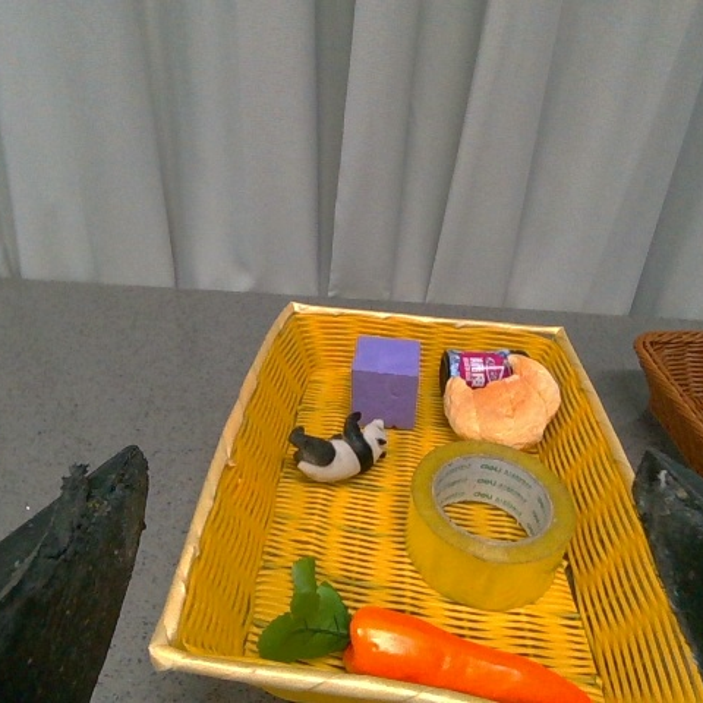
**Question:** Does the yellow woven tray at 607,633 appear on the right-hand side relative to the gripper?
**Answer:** Yep.

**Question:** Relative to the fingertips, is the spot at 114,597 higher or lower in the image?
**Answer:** Lower.

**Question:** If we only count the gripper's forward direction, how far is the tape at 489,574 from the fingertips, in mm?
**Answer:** 162 millimeters.

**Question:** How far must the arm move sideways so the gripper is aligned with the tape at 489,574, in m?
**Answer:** 0.086 meters right.

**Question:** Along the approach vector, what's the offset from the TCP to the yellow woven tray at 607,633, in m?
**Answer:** 0.143 meters.

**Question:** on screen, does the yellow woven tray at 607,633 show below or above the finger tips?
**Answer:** Below.

